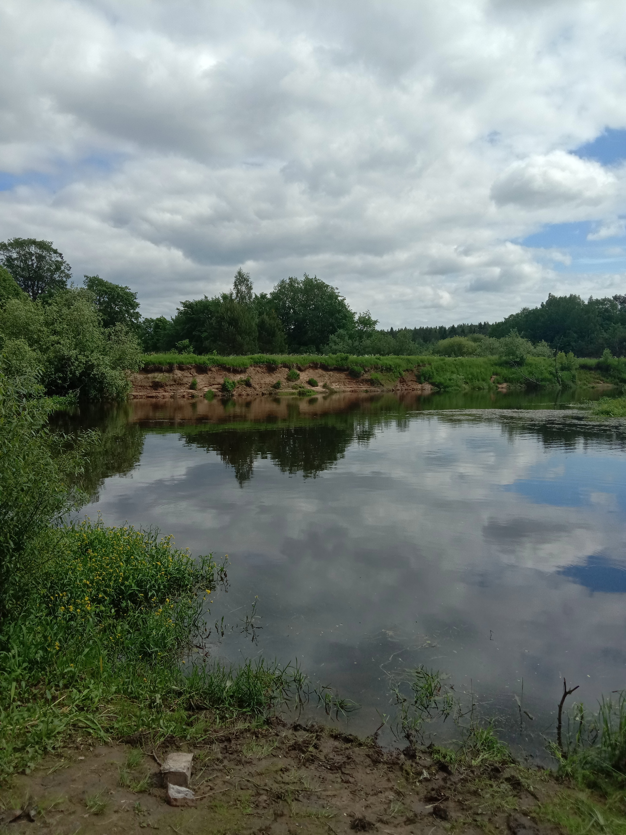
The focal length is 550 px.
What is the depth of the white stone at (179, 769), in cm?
416.4
